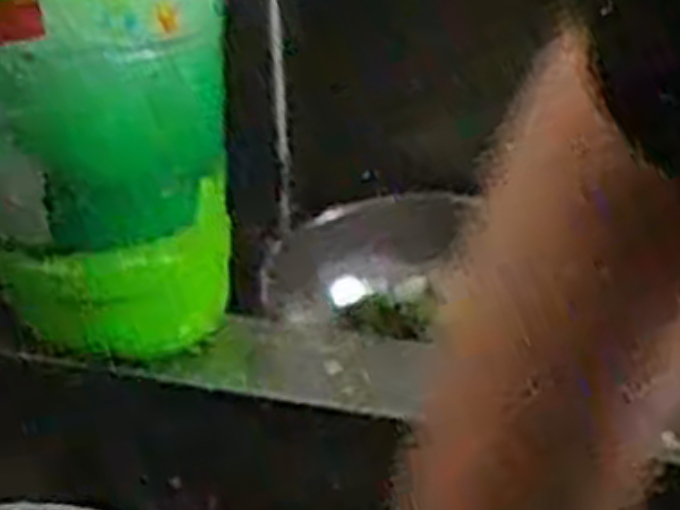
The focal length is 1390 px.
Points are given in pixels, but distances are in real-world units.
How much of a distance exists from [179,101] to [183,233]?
0.190 ft

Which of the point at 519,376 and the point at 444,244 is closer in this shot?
the point at 519,376

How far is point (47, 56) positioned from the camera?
0.575 meters

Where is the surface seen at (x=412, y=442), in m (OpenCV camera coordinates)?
(0.032, 0.083, 0.618)

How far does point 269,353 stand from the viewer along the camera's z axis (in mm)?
632

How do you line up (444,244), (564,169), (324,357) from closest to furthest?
(564,169), (324,357), (444,244)

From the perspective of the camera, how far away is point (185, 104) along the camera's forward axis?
60.9 centimetres

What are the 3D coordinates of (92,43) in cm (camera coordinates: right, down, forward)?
(-10.2, -8.7, 57.5)

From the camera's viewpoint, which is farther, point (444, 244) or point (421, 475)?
point (444, 244)

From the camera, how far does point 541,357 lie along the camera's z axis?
0.600m

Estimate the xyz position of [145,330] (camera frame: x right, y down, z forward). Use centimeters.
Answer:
(-8.6, 3.3, 62.1)

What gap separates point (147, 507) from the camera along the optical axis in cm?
67.5

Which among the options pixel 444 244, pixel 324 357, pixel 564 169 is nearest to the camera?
pixel 564 169

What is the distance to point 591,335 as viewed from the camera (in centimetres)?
59.8

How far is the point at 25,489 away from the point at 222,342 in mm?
121

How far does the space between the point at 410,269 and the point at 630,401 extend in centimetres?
51.6

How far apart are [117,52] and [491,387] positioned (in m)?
0.212

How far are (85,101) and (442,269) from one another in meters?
0.557

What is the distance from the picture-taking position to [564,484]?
60.5cm

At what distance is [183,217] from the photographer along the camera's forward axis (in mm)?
613

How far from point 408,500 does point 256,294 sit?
481 millimetres

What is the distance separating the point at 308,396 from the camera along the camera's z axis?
2.051 feet
